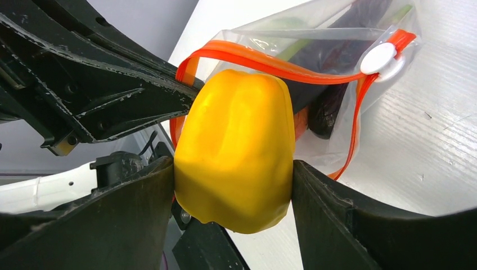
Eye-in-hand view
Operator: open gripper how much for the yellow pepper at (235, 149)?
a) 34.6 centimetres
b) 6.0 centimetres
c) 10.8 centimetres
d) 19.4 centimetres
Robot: b
